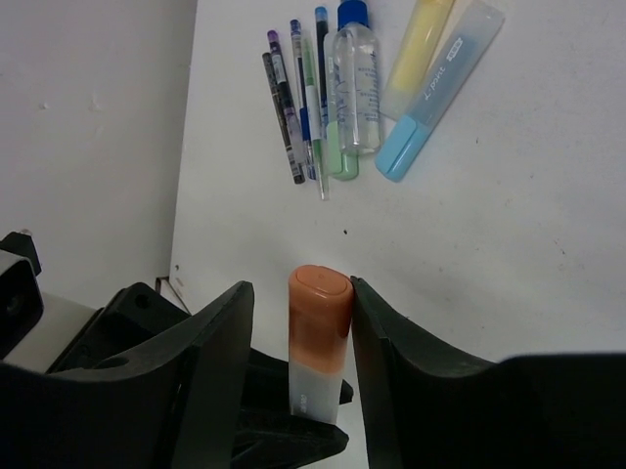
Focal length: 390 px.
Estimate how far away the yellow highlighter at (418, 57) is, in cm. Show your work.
Physical size ~ 2.1 cm
Endpoints: (399, 50), (429, 62)
Size in the image = sqrt((429 - 399)**2 + (62 - 50)**2) = 32 px
Distance = focal length * physical size / size in the image = 390 * 2.1 / 32 = 25.6 cm
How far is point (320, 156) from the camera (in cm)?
33.8
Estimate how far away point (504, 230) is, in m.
0.226
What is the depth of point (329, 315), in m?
0.134
